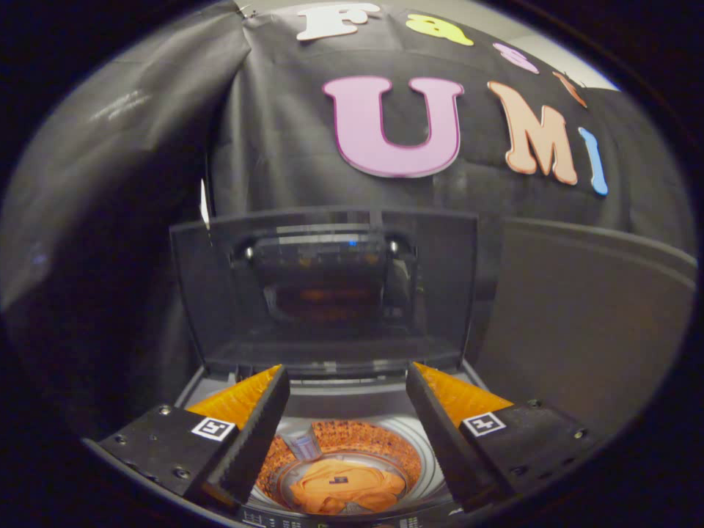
closest to lens, the surface at 452,433 or the upright lid at 325,290: The surface at 452,433
the surface at 271,300 camera distance: 0.243 m
the surface at 155,221 distance to camera: 0.258 m
camera-nearest of the surface at 500,287 and the surface at 269,107: The surface at 500,287
